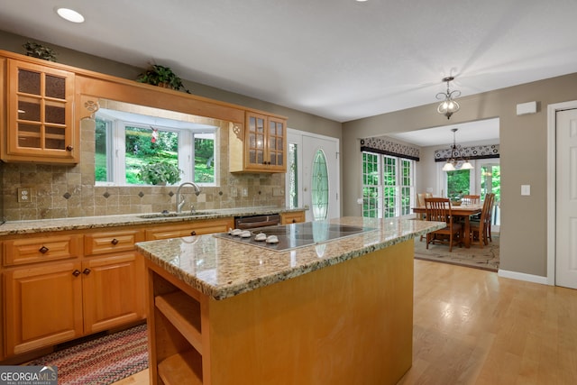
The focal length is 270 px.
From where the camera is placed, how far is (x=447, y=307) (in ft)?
8.38

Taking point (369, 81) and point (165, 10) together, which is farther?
point (369, 81)

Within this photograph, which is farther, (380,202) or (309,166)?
(380,202)

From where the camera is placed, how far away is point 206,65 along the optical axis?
2.70m

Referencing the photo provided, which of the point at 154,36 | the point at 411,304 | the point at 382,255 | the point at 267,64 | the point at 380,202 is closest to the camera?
the point at 382,255

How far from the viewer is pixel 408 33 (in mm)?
2168

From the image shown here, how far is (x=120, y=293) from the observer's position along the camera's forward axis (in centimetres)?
207

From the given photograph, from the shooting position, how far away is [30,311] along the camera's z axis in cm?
175

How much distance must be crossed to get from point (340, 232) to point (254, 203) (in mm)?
2331

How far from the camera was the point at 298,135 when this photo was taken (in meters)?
4.28

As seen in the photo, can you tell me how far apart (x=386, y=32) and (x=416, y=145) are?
6.40 metres

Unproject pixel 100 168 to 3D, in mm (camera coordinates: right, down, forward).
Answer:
(-1780, -230, 2592)

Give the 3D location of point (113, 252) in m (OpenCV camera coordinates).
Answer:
(-1.31, 0.44, 2.05)

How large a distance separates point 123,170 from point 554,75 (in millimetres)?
4666

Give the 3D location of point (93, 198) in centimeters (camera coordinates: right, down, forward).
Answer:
(-174, 6, 243)

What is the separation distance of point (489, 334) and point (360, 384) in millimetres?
1444

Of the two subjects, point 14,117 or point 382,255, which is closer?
point 382,255

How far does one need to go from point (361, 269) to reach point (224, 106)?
94.5 inches

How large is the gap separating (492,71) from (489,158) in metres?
5.01

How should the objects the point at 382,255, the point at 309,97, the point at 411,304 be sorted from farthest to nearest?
the point at 309,97, the point at 411,304, the point at 382,255

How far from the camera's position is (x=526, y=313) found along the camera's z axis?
7.94 ft

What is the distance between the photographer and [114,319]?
2051 millimetres

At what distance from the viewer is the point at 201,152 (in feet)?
10.8
